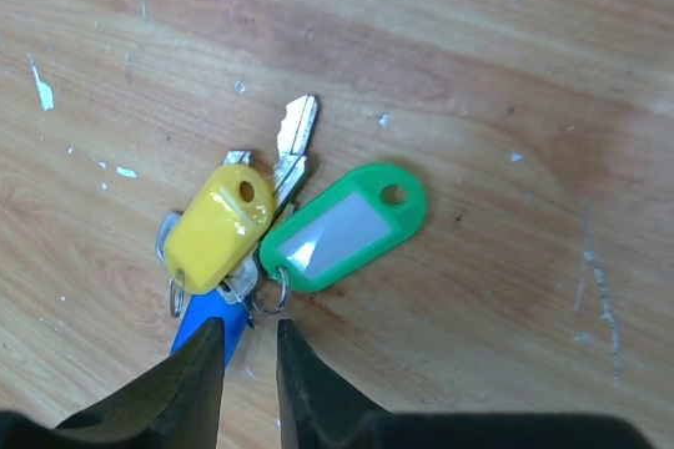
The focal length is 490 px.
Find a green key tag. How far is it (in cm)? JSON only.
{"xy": [372, 208], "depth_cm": 11.4}
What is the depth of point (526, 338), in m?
0.115
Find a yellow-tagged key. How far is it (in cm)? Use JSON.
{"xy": [226, 220], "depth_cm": 13.6}
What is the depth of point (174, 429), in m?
0.076
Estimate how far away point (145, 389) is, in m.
0.089
